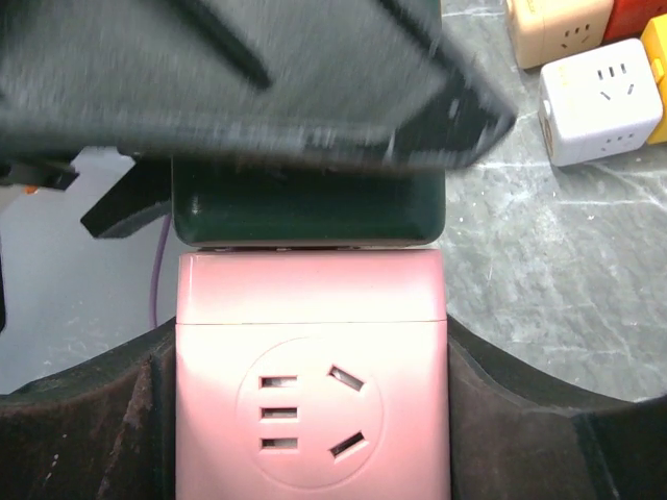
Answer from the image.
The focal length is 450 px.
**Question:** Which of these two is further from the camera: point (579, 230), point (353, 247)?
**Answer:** point (579, 230)

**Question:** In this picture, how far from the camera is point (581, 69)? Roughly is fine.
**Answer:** approximately 28 centimeters

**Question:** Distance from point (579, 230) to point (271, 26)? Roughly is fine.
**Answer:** approximately 32 centimeters

